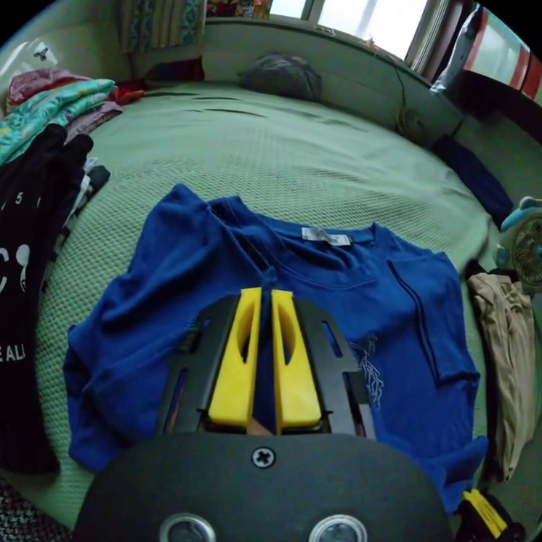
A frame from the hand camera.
Question: Say the depth of the green bed near 264,145. Give it in cm. Digits only.
Answer: 46.1

Question: Say the depth of point 239,282. Give it in cm. Digits only.
Answer: 23.0

Question: Say the depth of point 197,280. Give it in cm. Digits only.
Answer: 21.7

Question: Say the depth of point 285,282. Give it in cm. Digits only.
Answer: 24.4

